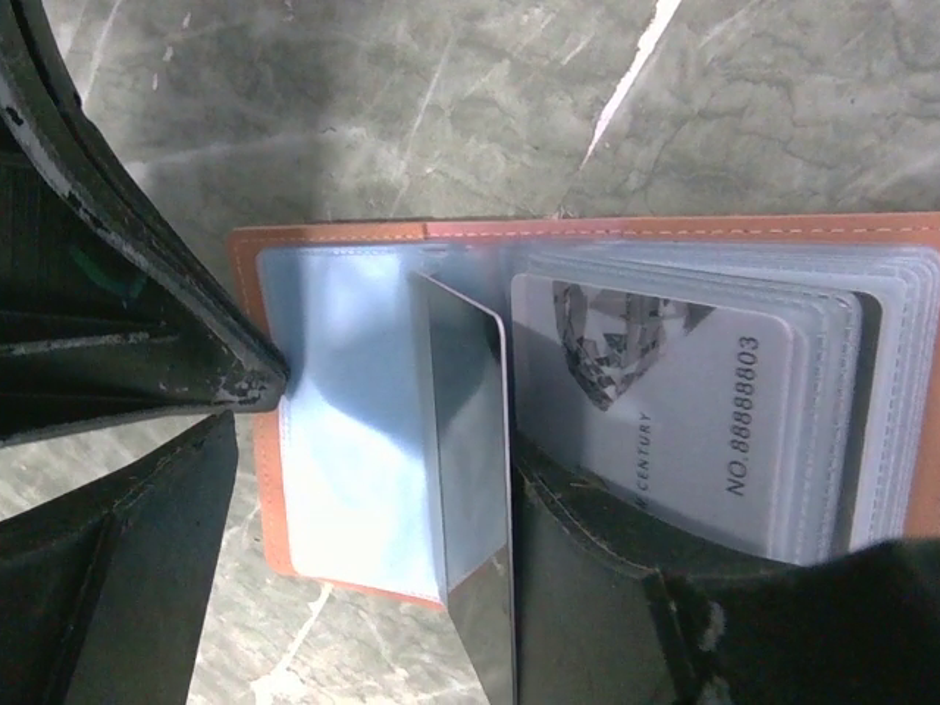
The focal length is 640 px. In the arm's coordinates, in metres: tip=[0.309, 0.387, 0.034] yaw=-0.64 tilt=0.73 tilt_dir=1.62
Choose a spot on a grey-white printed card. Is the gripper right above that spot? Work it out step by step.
Grey-white printed card: pixel (686, 413)
Where the gripper would land: (390, 404)
Error right in the image: about 0.069 m
Error up in the image: about 0.026 m
Image right, in the arm's axes = (cos(yaw), sin(yaw)) = (cos(-0.64), sin(-0.64)) = (0.802, -0.597)
Image up, in the arm's axes = (-sin(yaw), cos(yaw)) = (0.597, 0.802)
Move = error right * image right + error up * image up = 0.069 * (0.802, -0.597) + 0.026 * (0.597, 0.802) = (0.071, -0.020) m
Target = tip + move = (0.309, 0.387) + (0.071, -0.020) = (0.380, 0.367) m
Length of the move = sqrt(0.071^2 + (-0.020)^2) = 0.074 m
Lined up (within 0.02 m)? 0.074 >= 0.02, so no
